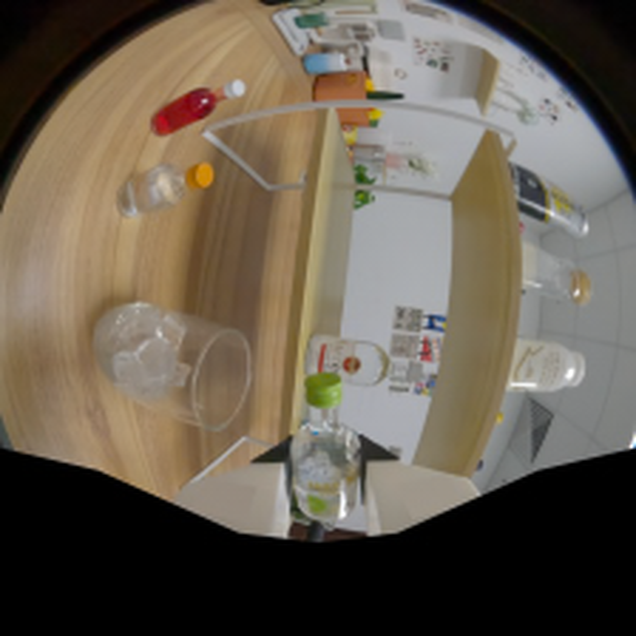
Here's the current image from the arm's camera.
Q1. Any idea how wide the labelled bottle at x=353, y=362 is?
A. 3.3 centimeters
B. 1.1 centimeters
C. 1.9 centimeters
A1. A. 3.3 centimeters

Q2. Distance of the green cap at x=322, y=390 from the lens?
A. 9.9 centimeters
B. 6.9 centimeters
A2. A. 9.9 centimeters

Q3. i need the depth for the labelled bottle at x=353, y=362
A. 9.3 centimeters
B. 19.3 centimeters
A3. B. 19.3 centimeters

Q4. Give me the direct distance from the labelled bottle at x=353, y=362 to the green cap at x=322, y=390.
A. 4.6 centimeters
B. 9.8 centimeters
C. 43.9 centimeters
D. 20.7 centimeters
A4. B. 9.8 centimeters

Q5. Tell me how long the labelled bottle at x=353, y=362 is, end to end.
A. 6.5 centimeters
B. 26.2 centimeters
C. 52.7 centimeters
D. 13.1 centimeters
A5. A. 6.5 centimeters

